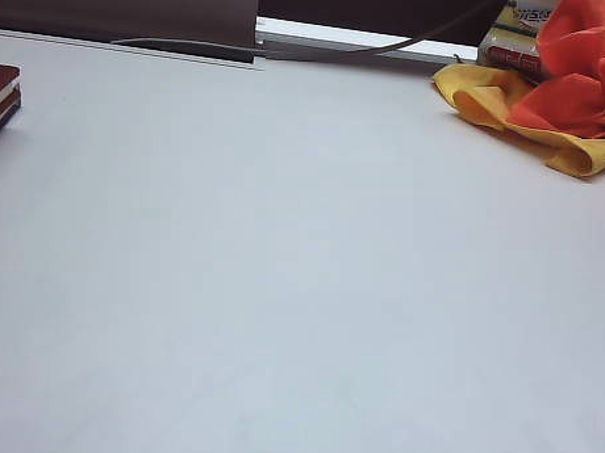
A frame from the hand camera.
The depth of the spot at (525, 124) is 61.3 cm.
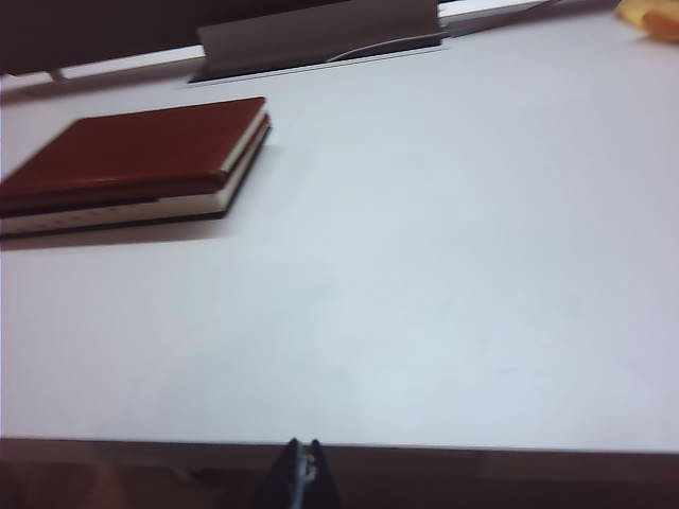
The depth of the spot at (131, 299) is 33.8 cm.
